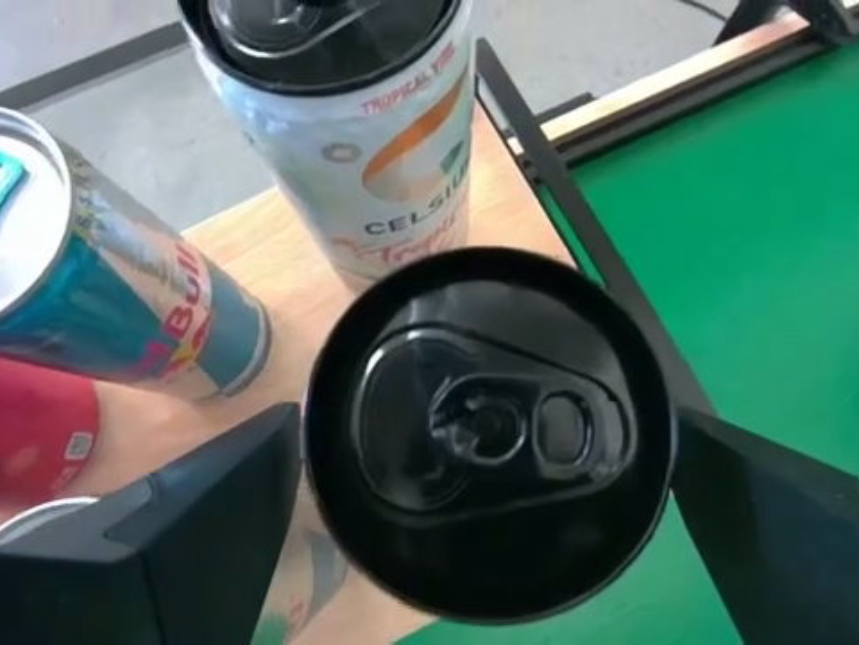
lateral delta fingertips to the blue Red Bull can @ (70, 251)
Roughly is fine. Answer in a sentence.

The sideways correction needed to align the end effector with the blue Red Bull can @ (70, 251) is 9 centimetres left.

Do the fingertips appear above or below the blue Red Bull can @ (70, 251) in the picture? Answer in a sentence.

The fingertips appear below the blue Red Bull can @ (70, 251) in the picture.

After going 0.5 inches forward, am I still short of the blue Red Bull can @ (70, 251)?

Yep.

